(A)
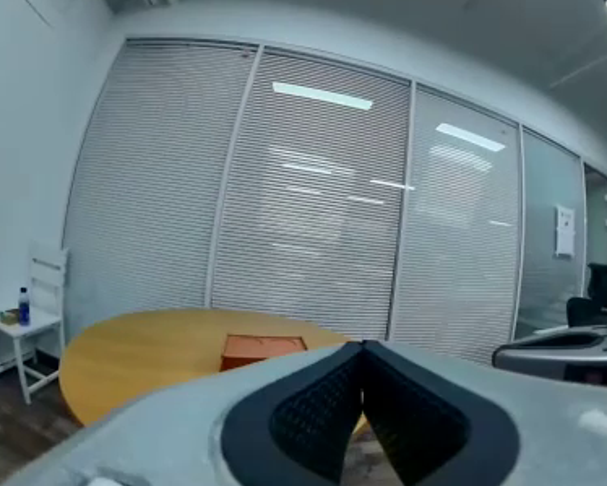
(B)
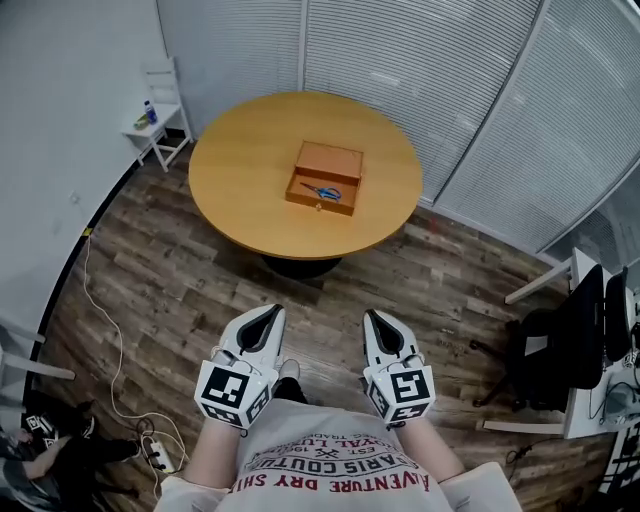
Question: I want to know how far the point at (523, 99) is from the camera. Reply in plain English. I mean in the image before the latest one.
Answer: Looks like 1.46m.

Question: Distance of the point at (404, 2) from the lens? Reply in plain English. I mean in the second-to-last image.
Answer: Its depth is about 1.42m.

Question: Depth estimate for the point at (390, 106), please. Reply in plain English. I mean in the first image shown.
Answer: That's 1.45m.

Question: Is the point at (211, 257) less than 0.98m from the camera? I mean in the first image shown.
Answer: no

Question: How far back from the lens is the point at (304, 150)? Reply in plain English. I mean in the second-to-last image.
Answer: The point at (304, 150) sits about 1.45m away.

